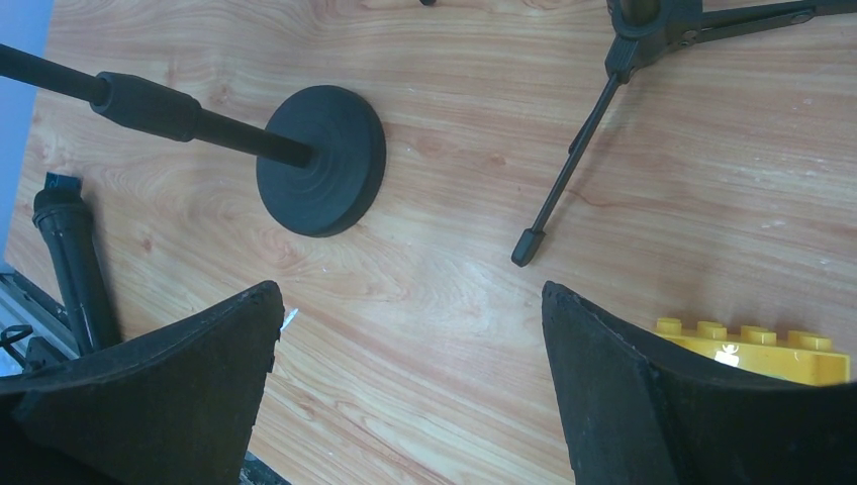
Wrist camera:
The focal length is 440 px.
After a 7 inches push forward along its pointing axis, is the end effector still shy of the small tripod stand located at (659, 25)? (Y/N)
N
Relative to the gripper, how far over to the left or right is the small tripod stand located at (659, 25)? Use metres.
0.104 metres to the right
